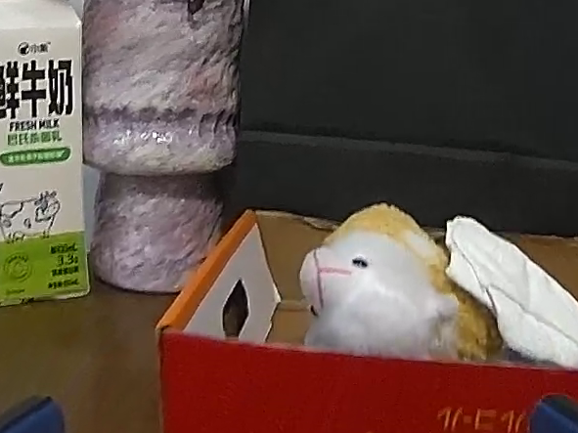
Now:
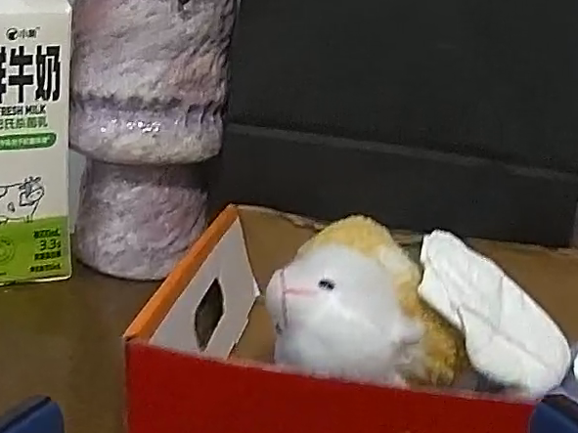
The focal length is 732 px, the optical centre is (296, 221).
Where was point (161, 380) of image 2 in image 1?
[197, 369]
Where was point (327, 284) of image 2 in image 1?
[360, 263]
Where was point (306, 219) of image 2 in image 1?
[324, 221]
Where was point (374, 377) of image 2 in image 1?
[413, 354]
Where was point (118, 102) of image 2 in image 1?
[131, 113]
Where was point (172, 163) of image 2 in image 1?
[187, 173]
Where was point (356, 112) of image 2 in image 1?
[368, 114]
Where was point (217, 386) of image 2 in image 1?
[254, 372]
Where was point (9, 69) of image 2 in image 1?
[22, 84]
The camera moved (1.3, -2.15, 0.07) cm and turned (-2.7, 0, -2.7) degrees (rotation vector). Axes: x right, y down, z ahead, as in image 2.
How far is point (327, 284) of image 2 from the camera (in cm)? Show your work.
Same point in image 1: (360, 263)
Lens distortion: small
With the camera's turn undone = (360, 263) rotated by (2.7, 0, 2.7) degrees = (359, 231)
Parallax in y = 231 - 284 = -53 px
Pixels from centre = 231 - 221 = 10 px
Depth = (focal length × move down - pixels from centre × move ahead) / parallax = (732 × (-2.15) - 10 × 0.07) / (-53) = (-1573.8 - 0.7) / (-53) = -1574.5 / (-53) = 29.7 cm
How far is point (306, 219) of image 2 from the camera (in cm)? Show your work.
Same point in image 1: (324, 221)
Lens distortion: small
With the camera's turn undone = (324, 221) rotated by (2.7, 0, 2.7) degrees = (325, 188)
Parallax in y = 188 - 219 = -31 px
Pixels from centre = 188 - 221 = -33 px
Depth = (focal length × move down - pixels from centre × move ahead) / parallax = (732 × (-2.15) - (-33) × 0.07) / (-31) = (-1573.8 - (-2.31)) / (-31) = -1571.49 / (-31) = 50.7 cm
